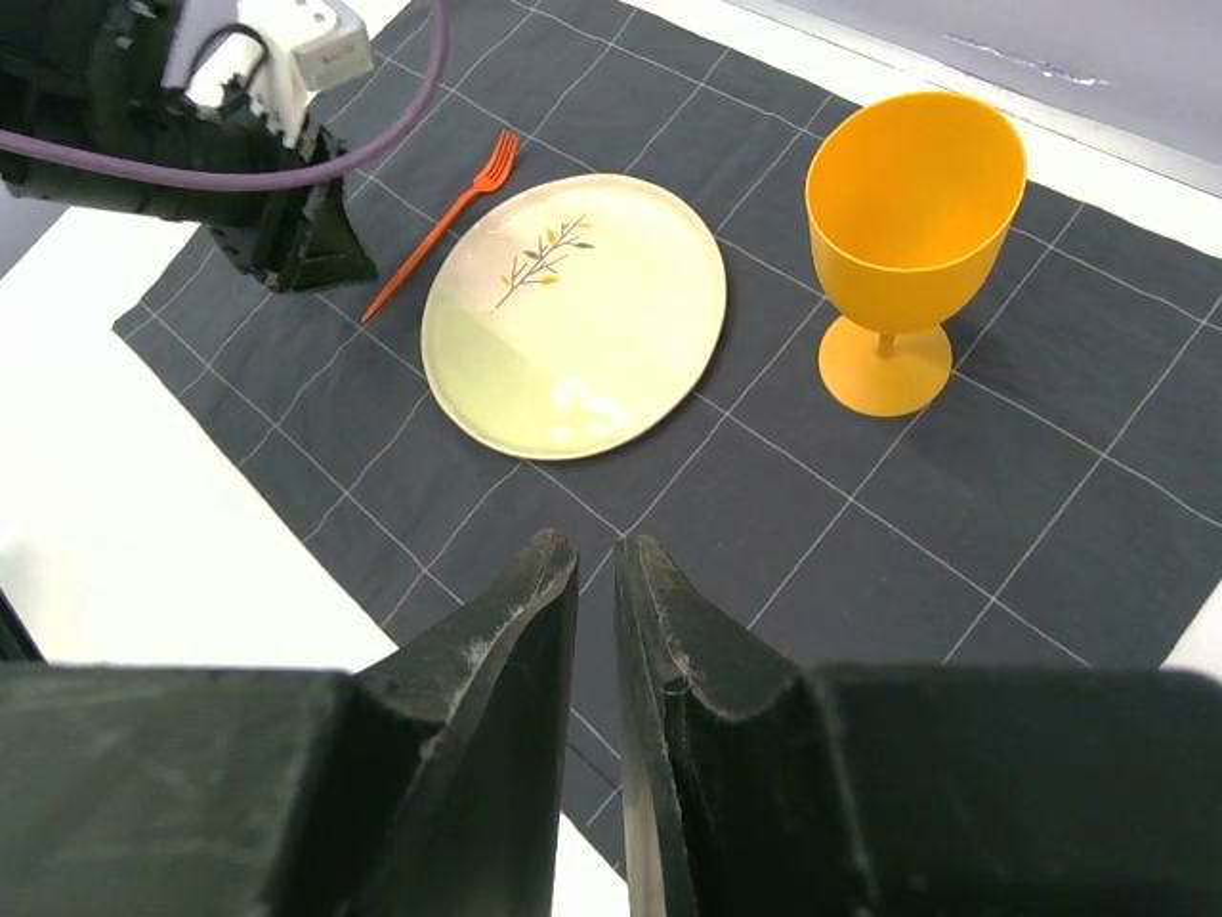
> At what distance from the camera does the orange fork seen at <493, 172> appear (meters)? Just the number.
0.564
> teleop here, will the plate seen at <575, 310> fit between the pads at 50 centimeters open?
Yes.
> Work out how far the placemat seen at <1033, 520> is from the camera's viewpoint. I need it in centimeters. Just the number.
39.0
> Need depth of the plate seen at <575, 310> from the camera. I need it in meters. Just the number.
0.501
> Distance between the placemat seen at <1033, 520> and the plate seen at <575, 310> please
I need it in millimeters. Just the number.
299
